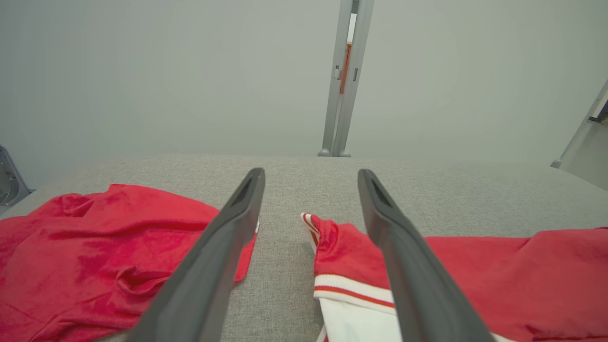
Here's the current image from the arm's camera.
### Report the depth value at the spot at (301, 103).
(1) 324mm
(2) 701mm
(2)

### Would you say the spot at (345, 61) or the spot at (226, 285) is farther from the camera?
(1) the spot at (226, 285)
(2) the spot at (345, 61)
(2)

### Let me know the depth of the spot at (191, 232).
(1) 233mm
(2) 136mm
(1)

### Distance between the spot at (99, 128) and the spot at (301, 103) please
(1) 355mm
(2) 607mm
(2)

